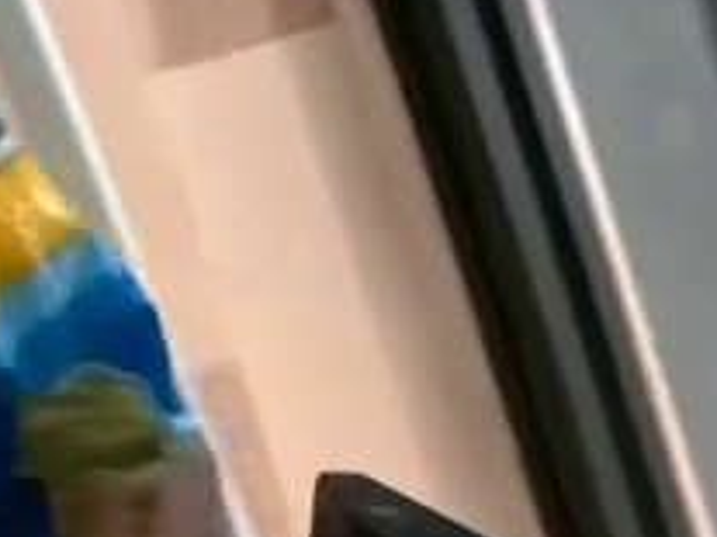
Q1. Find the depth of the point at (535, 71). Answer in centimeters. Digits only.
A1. 24

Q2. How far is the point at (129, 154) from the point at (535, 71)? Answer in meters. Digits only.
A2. 0.08

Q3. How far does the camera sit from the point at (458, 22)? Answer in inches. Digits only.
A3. 9

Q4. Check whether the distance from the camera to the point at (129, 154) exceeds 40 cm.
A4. No

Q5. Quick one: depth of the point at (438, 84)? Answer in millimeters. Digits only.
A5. 240

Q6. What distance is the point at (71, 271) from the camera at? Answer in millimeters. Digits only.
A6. 97

